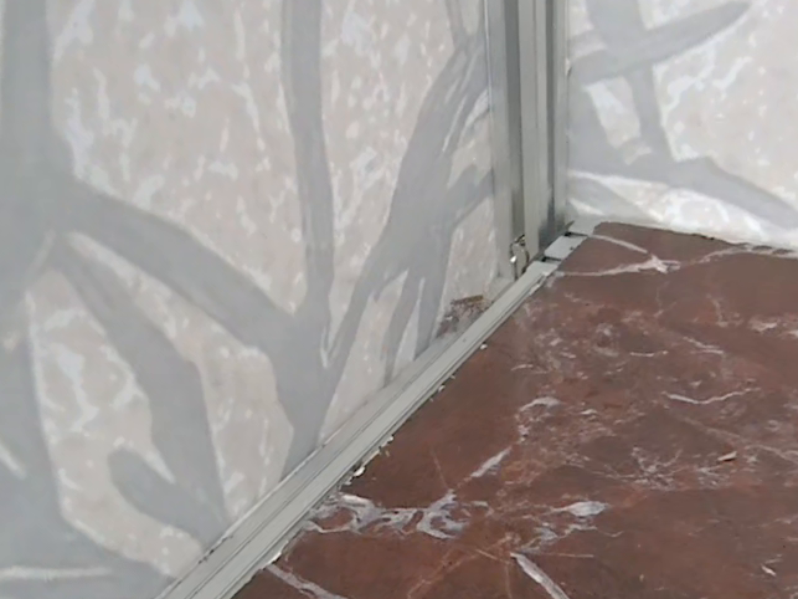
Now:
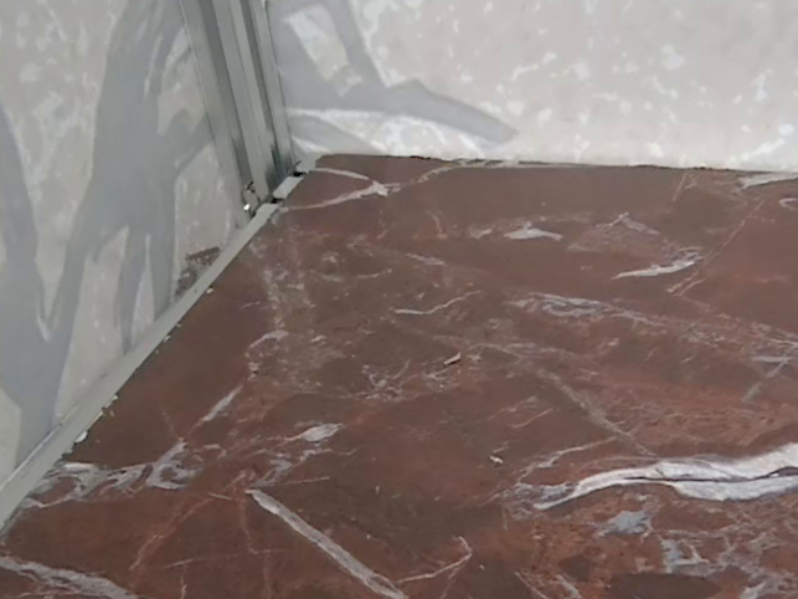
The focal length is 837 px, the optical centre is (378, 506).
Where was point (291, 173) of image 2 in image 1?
[564, 233]
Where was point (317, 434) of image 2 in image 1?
[582, 509]
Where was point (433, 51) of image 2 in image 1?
[732, 132]
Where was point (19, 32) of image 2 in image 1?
[352, 93]
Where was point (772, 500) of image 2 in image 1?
out of view
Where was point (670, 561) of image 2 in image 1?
out of view
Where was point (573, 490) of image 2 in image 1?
out of view
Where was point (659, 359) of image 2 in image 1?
out of view
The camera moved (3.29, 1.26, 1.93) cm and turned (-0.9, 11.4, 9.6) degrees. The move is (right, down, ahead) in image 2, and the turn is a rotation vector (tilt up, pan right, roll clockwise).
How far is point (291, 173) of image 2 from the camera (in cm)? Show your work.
Match in image 1: (564, 233)
Lens distortion: small, but non-square pixels can throw off triangulation
Depth ≈ 48.7 cm
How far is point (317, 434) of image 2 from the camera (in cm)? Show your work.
Match in image 1: (582, 509)
Lens distortion: small
Without the rotation = (582, 509) rotated by (0.9, -11.4, -9.6) degrees = (409, 477)
Disparity in x = 409 − 317 = 92 px
Pixels from centre = 409 − 378 = 31 px
Depth = (focal length × move right − pixels from centre × move ahead) / disparity = (837 × 3.29 − 31 × 1.93) / 92 = (2753.73 − 59.83) / 92 = 2693.9 / 92 = 29.3 cm
